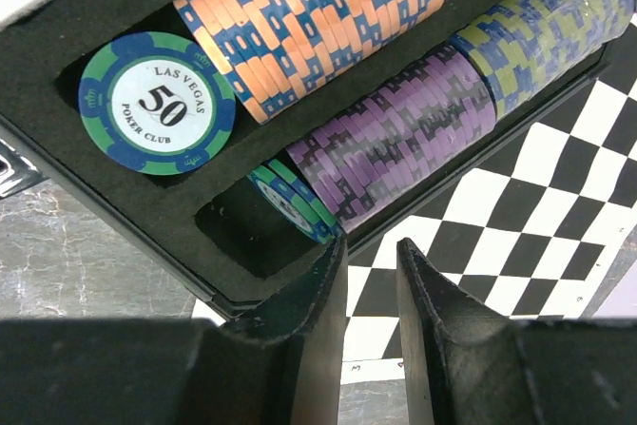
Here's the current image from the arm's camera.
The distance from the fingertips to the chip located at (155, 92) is 8.4 cm.
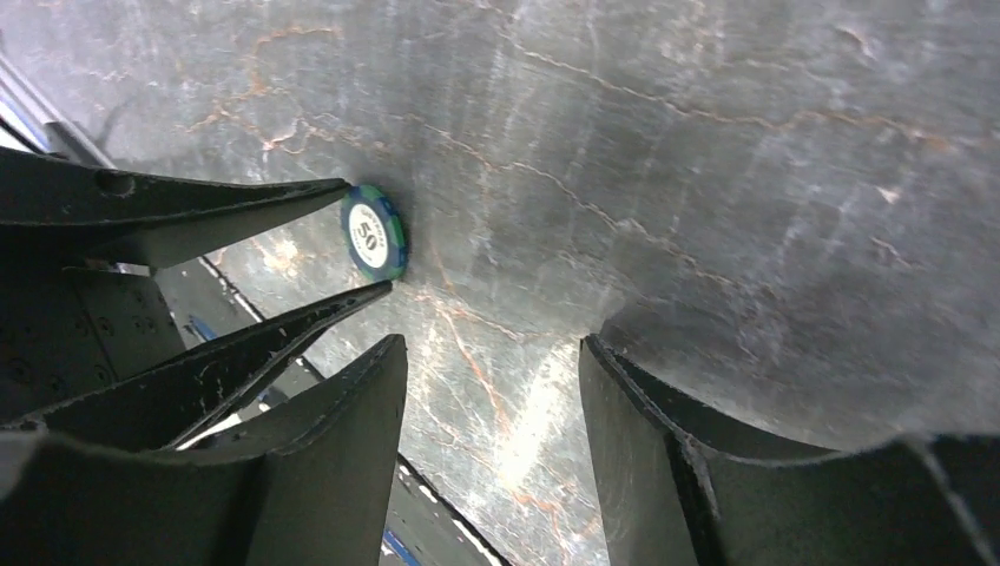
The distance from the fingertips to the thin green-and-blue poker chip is 7.8 cm.
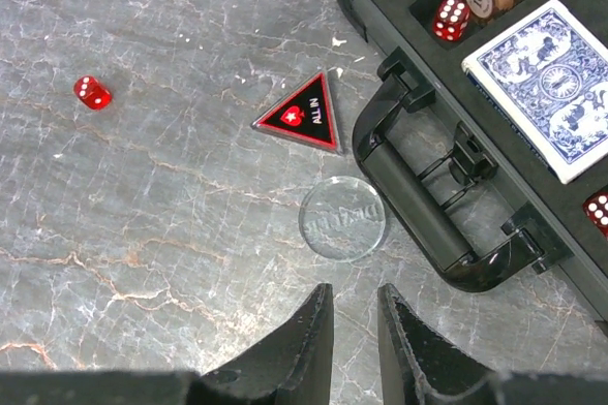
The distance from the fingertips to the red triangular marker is 19.7 cm.
